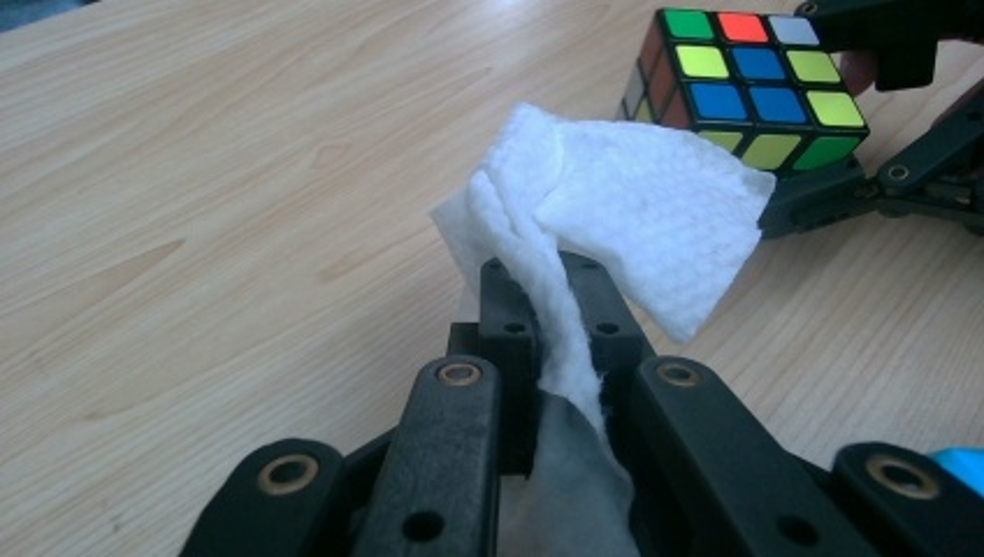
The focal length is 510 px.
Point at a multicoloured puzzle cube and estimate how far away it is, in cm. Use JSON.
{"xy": [736, 75], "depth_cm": 15.5}
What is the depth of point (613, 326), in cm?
8.2
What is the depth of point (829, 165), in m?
0.158
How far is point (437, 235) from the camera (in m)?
0.216
